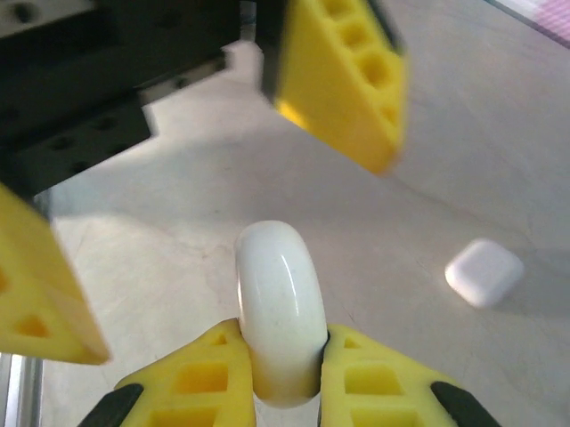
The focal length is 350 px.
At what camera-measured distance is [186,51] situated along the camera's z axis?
5.05 inches

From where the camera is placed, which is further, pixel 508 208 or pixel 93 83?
pixel 508 208

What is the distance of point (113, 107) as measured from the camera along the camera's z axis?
0.122 metres

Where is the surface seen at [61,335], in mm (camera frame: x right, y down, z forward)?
(-47, 26, 74)

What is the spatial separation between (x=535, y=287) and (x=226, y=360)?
316 millimetres

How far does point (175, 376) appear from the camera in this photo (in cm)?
6.5

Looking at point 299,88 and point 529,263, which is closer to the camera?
point 299,88

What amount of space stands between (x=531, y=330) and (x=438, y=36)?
45.0cm

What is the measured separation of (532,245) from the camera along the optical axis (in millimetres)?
313

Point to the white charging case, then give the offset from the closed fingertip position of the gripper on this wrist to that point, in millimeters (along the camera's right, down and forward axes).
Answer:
(277, 294), offset (-2, -18, -17)

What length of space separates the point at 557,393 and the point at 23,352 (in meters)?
0.318

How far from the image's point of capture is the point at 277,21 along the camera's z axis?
121 mm

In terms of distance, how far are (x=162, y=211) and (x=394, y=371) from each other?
13.56 inches

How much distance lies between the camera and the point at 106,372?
11.05 inches

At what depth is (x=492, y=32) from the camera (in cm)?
52.6

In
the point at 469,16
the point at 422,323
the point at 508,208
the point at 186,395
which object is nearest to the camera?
the point at 186,395

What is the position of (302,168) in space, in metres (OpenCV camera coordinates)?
(0.024, -0.052, 0.394)

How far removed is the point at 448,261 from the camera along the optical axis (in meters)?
0.312
